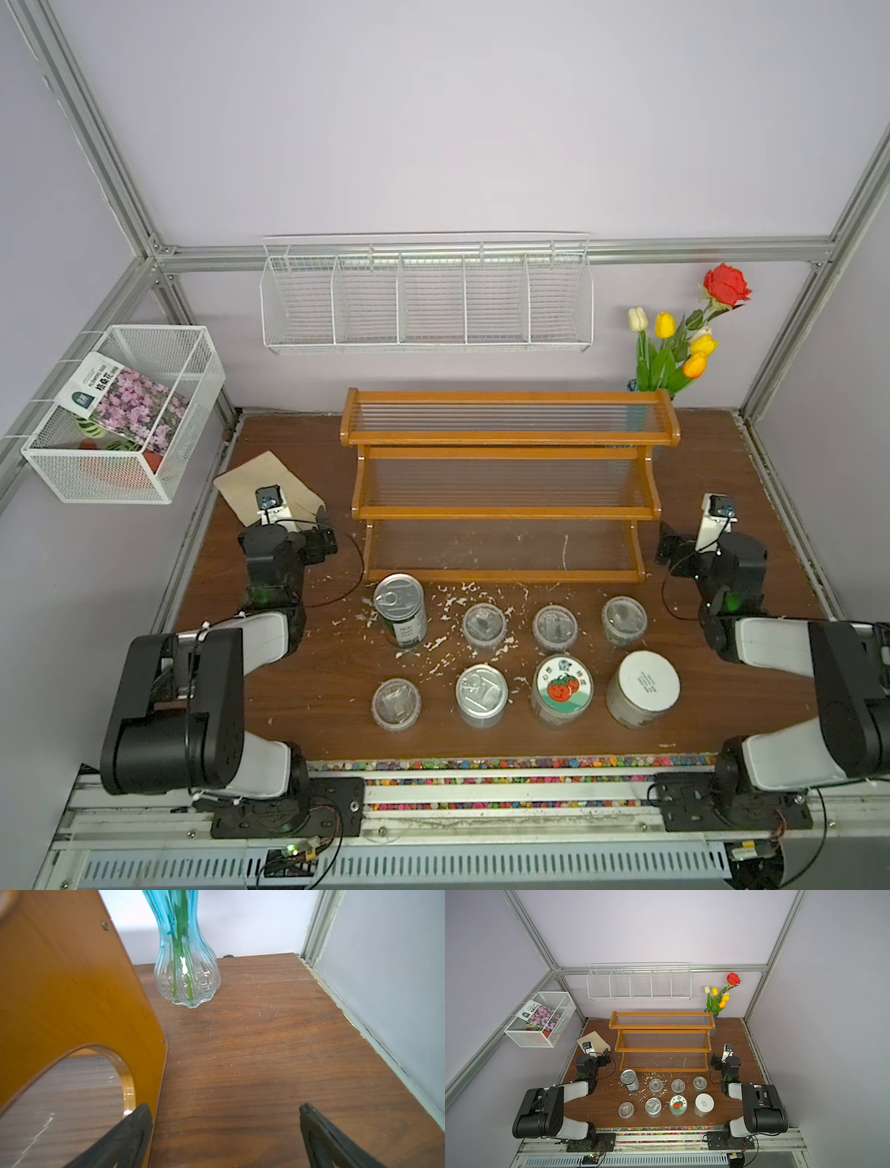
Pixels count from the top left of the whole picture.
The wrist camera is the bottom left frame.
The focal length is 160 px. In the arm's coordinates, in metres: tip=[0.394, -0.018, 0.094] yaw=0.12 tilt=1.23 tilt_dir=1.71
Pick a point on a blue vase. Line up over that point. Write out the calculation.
Blue vase: at (187, 968)
Going straight down, the gripper lands at: (226, 1142)
Error right in the picture ~ -0.059 m
Error up in the picture ~ 0.195 m
Picture right, in the arm's axes = (cos(yaw), sin(yaw)) = (cos(0.12), sin(0.12)) = (0.993, 0.120)
Picture up, in the arm's axes = (-sin(yaw), cos(yaw)) = (-0.120, 0.993)
Move = error right * picture right + error up * picture up = -0.059 * (0.993, 0.120) + 0.195 * (-0.120, 0.993) = (-0.082, 0.187) m
Goal = tip + move = (0.394, -0.018) + (-0.082, 0.187) = (0.312, 0.169) m
Length of the move = sqrt((-0.082)**2 + 0.187**2) = 0.204 m
Lined up before the move (within 0.02 m)? 0.204 >= 0.02, so no
